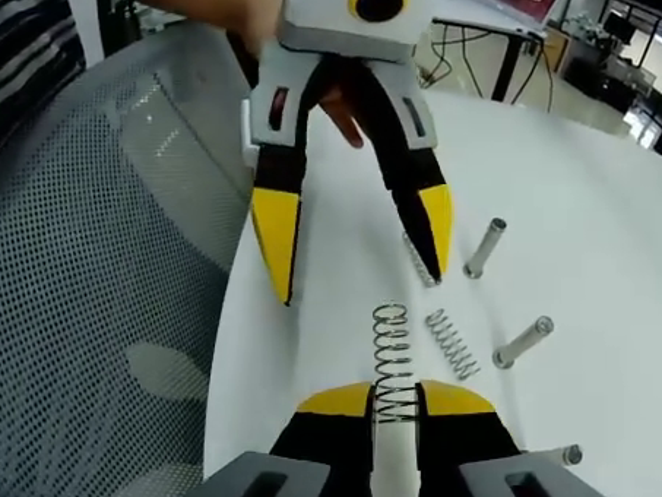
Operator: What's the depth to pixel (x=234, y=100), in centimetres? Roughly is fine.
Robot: Somewhere near 31 cm.
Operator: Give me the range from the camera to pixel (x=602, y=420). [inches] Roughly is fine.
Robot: About 5 in from the camera.
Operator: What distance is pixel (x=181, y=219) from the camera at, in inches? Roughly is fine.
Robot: Looks like 9 in.
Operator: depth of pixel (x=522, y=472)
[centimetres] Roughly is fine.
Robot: I'd say 4 cm.
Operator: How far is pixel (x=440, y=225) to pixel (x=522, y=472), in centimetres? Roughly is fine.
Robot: Somewhere around 13 cm.
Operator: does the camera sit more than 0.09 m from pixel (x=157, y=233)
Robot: Yes
